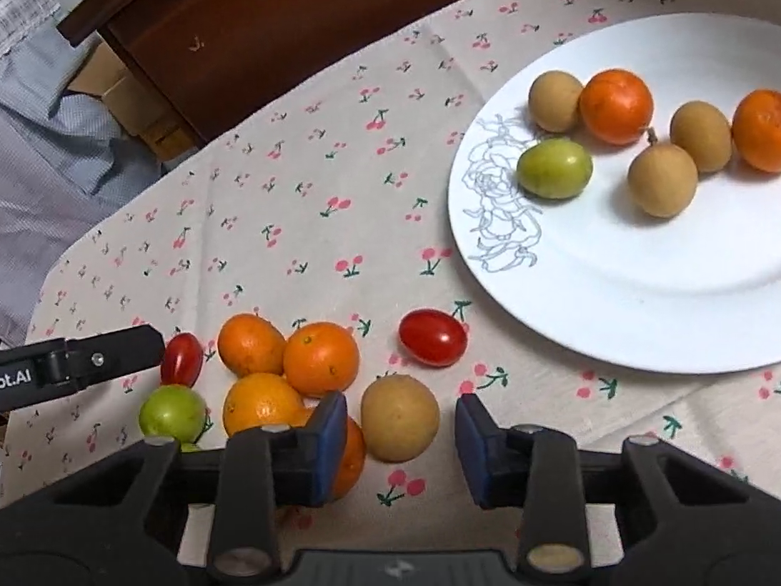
Query: Turning the image 90 degrees clockwise, in which half would the white plate near (727, 286) land, bottom or top? Answer in JSON.
Result: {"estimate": "bottom"}
Query: Would lifting the white plate near (727, 286) straight up in the picture leave it on the left side of the image? Answer in JSON.
Result: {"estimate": "no"}
